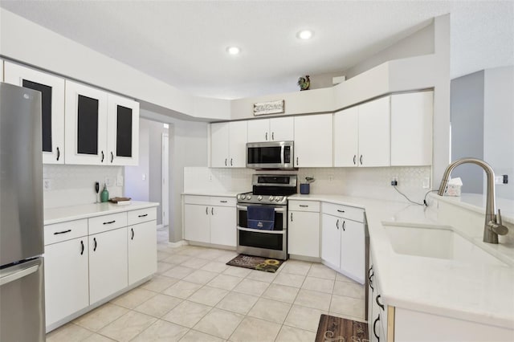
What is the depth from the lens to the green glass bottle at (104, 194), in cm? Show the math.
Edges: (104, 183), (104, 202)
Real size across the line of sight ~ 22.6 cm
Size in pixels = 202 - 183 = 19 px
Focal length ~ 230 px
Depth = focal length * real size / size in pixels = 230 * 22.6 / 19 = 273.6 cm
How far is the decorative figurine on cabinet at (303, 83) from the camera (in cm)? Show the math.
Edges: (304, 75), (304, 90)
Real size across the line of sight ~ 24.0 cm
Size in pixels = 90 - 75 = 15 px
Depth = focal length * real size / size in pixels = 230 * 24.0 / 15 = 368.0 cm
